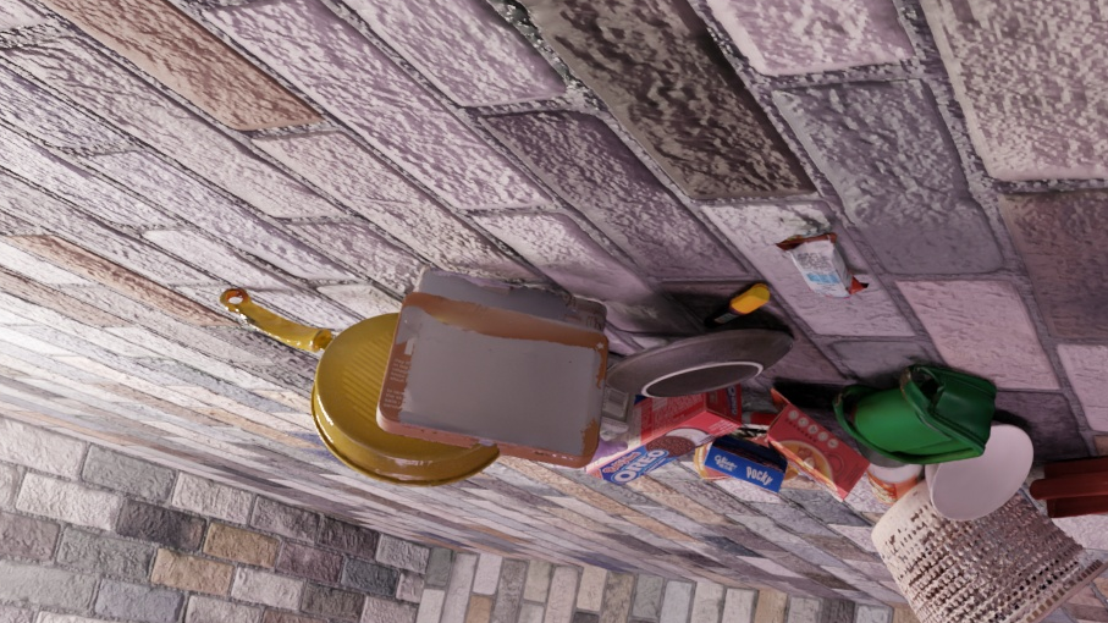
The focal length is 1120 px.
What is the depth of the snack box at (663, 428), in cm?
121.8
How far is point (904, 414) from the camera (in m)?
1.031
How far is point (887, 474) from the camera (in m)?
1.206
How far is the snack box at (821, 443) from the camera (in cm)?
117.7
